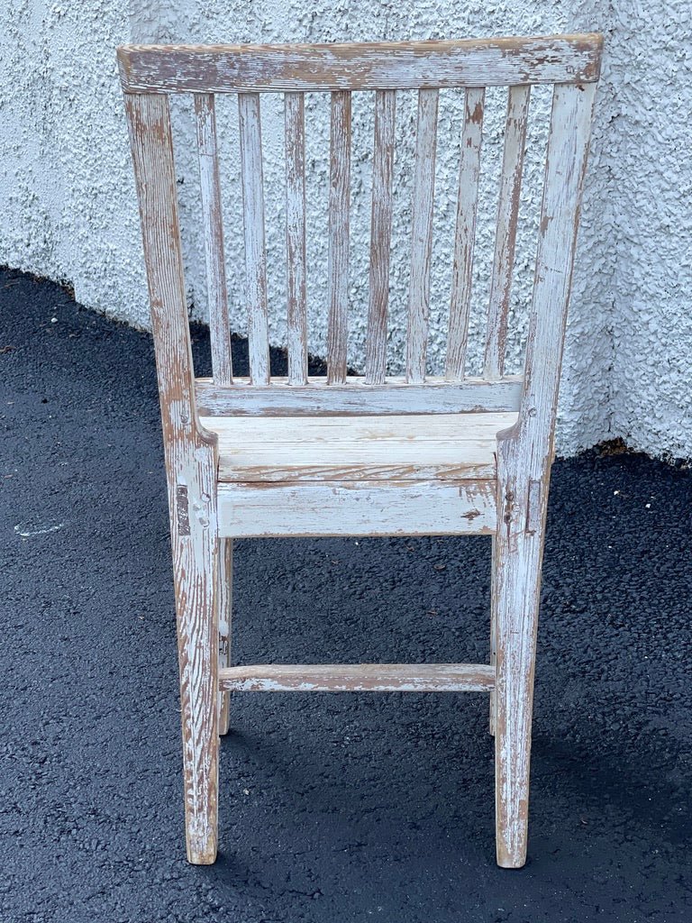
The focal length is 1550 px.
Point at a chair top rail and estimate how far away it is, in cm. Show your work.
Position in the image: (361, 67)
Opposite edges: (122, 70), (598, 59)
Apparent size = sqrt((598 - 122)^2 + (70 - 59)^2) = 476 px
Physical size: about 45.0 cm
Depth = focal length * physical size / apparent size = 1550 * 45.0 / 476 = 146.5 cm
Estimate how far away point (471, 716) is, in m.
2.11
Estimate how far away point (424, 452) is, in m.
1.70
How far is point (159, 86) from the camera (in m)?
1.48
